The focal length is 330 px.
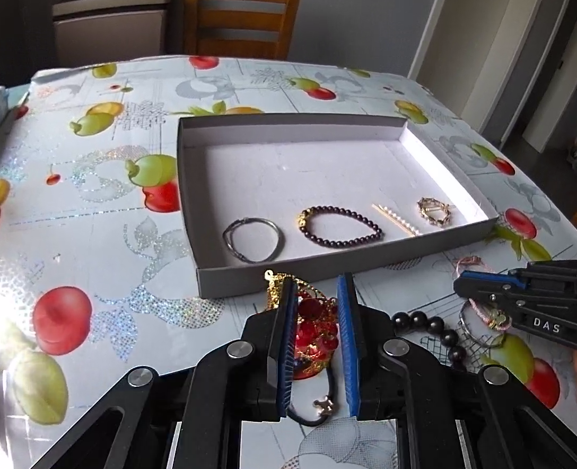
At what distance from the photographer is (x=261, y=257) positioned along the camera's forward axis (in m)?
0.26

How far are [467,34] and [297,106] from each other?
200.8 centimetres

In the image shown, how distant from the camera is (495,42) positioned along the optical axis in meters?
1.72

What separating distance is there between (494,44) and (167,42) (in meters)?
2.20

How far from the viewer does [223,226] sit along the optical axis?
10.57 inches

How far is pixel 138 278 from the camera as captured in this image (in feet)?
0.74

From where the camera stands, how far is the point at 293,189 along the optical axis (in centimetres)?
31.8

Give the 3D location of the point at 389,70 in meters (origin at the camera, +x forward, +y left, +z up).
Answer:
(1.578, -0.548, 0.904)

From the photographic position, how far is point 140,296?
215 millimetres

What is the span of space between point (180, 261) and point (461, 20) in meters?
2.22

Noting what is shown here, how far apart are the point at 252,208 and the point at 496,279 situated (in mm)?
220

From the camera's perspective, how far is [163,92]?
421mm

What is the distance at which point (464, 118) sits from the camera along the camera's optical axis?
2.21m

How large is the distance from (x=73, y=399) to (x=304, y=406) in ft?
0.48

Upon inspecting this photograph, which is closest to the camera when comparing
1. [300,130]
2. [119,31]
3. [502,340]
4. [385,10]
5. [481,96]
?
[502,340]

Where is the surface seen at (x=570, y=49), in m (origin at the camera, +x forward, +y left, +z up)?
(1.857, -2.701, 1.744)

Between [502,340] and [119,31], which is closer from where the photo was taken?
[502,340]

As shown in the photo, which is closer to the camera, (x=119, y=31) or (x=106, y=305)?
(x=106, y=305)

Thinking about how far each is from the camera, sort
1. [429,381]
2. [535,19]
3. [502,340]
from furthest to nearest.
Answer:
[535,19] > [502,340] > [429,381]

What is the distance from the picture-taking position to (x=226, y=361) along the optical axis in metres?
0.07

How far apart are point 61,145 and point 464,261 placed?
1.525 ft

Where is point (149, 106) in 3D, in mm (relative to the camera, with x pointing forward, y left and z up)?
(390, 192, 167)

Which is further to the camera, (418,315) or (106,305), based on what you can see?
(418,315)
